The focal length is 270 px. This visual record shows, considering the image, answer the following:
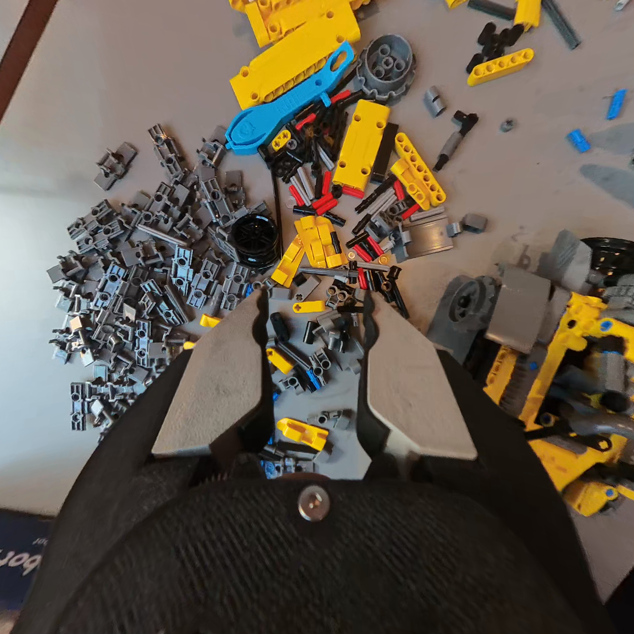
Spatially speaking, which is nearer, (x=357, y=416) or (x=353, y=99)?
(x=357, y=416)

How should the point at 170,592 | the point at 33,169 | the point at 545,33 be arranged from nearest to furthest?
1. the point at 170,592
2. the point at 545,33
3. the point at 33,169

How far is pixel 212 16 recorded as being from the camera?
190 mm

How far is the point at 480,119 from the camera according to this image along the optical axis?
18.6 cm

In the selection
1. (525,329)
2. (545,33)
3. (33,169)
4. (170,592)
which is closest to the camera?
(170,592)

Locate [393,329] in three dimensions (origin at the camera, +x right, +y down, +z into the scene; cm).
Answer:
(2.9, 0.5, 10.2)

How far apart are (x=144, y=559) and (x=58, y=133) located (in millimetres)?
289

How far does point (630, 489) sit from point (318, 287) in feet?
0.66

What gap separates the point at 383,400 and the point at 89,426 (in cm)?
25.2

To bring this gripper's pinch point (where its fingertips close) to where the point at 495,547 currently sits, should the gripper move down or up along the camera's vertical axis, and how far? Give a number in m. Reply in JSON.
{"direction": "down", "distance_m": 0.054}

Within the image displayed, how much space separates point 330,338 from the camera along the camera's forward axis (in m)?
0.19

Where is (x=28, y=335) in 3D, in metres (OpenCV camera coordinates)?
(-0.228, 0.015, 0.211)

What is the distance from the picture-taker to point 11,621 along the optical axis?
159 millimetres

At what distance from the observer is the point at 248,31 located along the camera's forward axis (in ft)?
0.62

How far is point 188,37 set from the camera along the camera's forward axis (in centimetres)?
19.1

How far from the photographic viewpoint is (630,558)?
19.9 centimetres

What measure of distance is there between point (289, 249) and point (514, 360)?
155 mm

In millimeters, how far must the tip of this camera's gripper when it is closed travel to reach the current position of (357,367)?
70

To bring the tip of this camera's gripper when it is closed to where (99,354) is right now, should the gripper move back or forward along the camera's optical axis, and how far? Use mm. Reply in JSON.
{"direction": "forward", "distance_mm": 51}

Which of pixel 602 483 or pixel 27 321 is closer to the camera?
pixel 602 483

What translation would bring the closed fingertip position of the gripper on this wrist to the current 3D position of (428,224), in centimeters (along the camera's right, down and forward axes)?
(7.9, -5.1, 3.7)

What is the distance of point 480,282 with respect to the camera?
6.52 inches

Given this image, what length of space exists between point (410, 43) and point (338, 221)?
13.2 cm

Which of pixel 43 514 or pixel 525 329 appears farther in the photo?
pixel 43 514

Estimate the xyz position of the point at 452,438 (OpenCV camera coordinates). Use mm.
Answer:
(33, 30, 65)

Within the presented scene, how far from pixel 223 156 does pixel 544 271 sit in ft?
0.75

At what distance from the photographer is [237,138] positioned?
186mm
